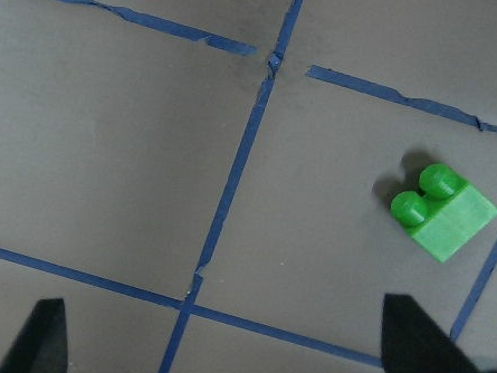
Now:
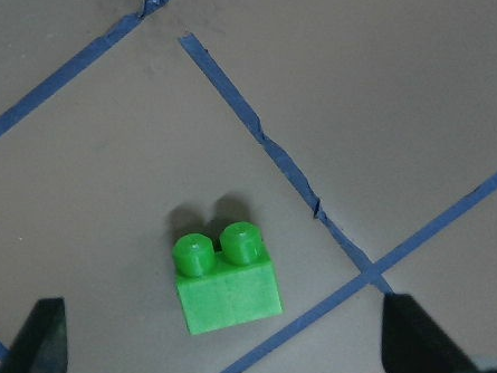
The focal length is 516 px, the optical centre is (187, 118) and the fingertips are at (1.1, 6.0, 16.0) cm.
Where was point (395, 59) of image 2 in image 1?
out of view
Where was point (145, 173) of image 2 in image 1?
[339, 173]
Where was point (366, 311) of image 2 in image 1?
out of view
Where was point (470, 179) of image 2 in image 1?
out of view
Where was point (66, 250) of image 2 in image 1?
[317, 254]
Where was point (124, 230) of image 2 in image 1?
[348, 219]
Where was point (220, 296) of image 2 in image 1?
[447, 225]
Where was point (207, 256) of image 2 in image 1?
[419, 204]
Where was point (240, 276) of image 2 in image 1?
[453, 204]
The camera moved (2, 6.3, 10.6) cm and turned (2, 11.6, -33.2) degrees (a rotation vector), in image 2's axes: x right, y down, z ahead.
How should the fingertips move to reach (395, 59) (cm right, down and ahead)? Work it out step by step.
In image 1: out of view, so can't triangulate
Estimated depth: about 33.1 cm
Right of the camera = (x - centre x) * depth / focal length = (395 - 187) * 33.1 / 516 = 13.3 cm
Down from the camera = (y - centre y) * depth / focal length = (59 - 118) * 33.1 / 516 = -3.8 cm
From the fingertips = (right, down, depth) - fingertips = (13.3, -3.8, 33.1) - (1.1, 6.0, 16.0) = (12.2, -9.8, 17.1) cm
Between the fingers? no
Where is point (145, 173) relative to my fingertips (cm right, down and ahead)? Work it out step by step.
In image 1: (339, 173)
Lens distortion: small
With the camera's turn undone = (339, 173) rotated by (-2, -11.6, 33.2) degrees = (179, 232)
Parallax in y = 232 - 173 = 59 px
Pixels from centre = 232 - 118 = 114 px
Depth = (focal length * move down - pixels from centre * move ahead) / parallax = (516 * 6.3 - 114 * 10.6) / 59 = (3250.8 - 1208.4) / 59 = 2042.4 / 59 = 34.6 cm
Right of the camera = (x - centre x) * depth / focal length = (145 - 187) * 34.6 / 516 = -2.8 cm
Down from the camera = (y - centre y) * depth / focal length = (173 - 118) * 34.6 / 516 = 3.7 cm
From the fingertips = (right, down, depth) - fingertips = (-2.8, 3.7, 34.6) - (1.1, 6.0, 16.0) = (-3.9, -2.3, 18.6) cm
Between the fingers? no
